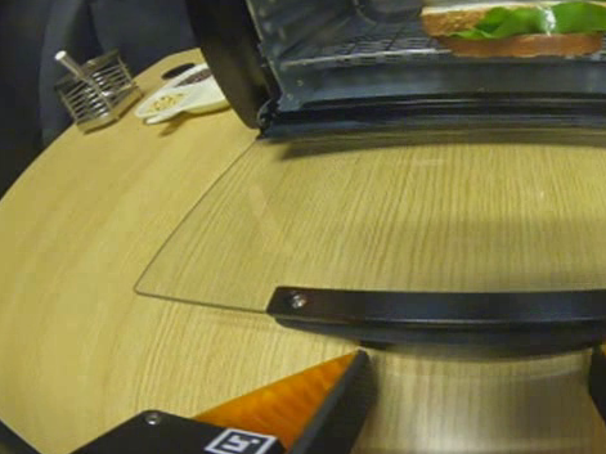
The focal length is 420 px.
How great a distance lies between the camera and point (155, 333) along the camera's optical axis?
0.243 meters

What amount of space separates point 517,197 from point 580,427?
0.146m

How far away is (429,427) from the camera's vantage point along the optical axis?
0.146 metres

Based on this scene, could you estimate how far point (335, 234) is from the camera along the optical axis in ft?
0.793

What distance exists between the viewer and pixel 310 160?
298 mm

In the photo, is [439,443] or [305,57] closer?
[439,443]

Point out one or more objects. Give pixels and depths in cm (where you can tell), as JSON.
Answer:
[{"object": "toaster oven", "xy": [494, 21], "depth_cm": 17.8}, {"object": "glass door", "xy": [468, 221]}]

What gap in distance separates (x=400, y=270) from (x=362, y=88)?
0.160 m

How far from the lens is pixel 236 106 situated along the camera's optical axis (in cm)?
29.2

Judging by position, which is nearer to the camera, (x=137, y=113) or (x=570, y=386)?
(x=570, y=386)

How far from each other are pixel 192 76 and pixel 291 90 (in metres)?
0.326

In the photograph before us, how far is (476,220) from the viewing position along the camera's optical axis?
21.0cm

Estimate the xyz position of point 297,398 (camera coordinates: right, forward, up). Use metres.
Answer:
(-0.006, 0.127, -0.062)

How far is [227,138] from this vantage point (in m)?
0.369

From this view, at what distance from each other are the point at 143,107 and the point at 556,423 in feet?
1.786

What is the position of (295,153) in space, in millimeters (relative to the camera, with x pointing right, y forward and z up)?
(-8, 310, 61)

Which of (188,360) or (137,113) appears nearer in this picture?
(188,360)

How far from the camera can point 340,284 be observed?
0.217m
